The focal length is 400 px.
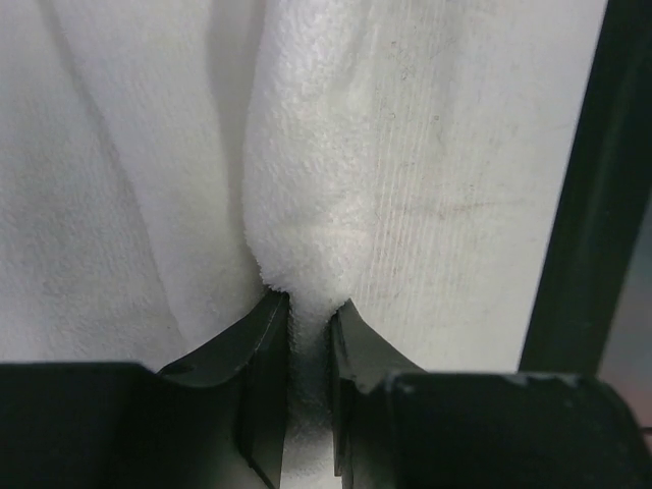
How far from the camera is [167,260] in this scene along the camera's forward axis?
0.451 ft

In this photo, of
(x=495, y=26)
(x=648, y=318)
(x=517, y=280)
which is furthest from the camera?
(x=648, y=318)

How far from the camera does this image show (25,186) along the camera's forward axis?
0.11 m

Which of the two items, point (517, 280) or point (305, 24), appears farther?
point (517, 280)

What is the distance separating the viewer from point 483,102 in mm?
200

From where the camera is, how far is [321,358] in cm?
12.3

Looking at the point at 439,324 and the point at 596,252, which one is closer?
the point at 439,324

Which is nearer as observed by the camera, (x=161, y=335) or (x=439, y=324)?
(x=161, y=335)

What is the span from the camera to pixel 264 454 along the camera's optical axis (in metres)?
0.08

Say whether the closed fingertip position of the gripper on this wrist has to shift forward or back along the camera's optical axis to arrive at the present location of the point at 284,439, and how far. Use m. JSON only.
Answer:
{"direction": "back", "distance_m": 0.026}

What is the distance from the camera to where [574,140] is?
0.25 metres

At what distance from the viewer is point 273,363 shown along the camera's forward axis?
9.1 centimetres

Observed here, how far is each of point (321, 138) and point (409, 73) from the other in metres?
0.08

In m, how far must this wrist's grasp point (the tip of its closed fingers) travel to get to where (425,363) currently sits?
0.11

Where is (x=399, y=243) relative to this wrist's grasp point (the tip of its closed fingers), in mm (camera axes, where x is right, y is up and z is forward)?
(42, 20, 44)

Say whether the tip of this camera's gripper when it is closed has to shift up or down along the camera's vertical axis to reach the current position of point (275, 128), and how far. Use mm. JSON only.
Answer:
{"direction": "up", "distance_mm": 51}

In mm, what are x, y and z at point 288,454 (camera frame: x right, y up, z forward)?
(-11, -66, 127)

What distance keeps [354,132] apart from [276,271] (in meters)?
0.05

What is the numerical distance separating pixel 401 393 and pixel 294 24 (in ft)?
0.37

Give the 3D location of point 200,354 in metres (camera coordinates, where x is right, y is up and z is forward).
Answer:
(-0.026, -0.022, 0.084)

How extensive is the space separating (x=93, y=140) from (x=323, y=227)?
7.3cm

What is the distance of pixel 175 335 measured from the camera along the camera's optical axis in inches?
5.75

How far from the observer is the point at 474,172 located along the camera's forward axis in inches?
8.25

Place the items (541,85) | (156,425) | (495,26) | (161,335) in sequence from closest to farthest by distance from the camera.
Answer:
(156,425), (161,335), (495,26), (541,85)

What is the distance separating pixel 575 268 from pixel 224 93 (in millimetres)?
283

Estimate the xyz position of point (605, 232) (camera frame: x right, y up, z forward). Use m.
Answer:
(0.219, 0.013, 0.308)

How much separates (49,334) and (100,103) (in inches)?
2.87
